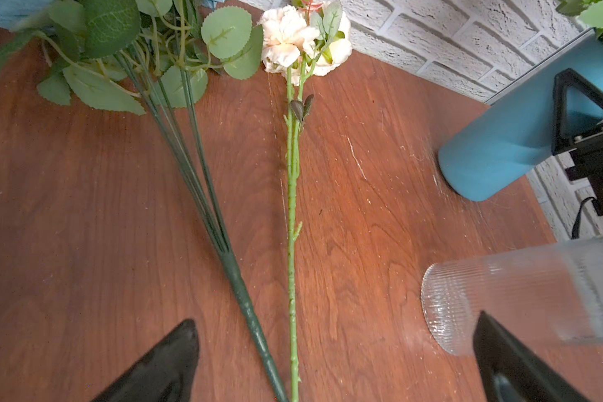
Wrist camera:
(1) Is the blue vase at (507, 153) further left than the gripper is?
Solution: No.
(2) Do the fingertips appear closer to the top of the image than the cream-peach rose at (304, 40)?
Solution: No.
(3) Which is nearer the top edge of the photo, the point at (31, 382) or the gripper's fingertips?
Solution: The gripper's fingertips.
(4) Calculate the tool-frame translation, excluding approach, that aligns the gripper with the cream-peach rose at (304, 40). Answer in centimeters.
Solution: Left 3.0 centimeters, then up 7.1 centimeters.
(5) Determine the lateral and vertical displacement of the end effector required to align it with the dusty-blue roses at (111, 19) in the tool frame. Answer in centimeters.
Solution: Left 11.4 centimeters, then up 8.8 centimeters.
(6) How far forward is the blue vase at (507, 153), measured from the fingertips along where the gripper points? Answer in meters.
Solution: Around 0.262 meters.
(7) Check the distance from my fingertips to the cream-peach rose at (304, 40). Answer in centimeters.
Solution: Around 26.0 centimeters.
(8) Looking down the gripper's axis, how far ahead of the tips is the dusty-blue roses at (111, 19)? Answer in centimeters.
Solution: Around 10.1 centimeters.
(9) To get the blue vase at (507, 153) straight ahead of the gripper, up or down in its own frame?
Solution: Down.
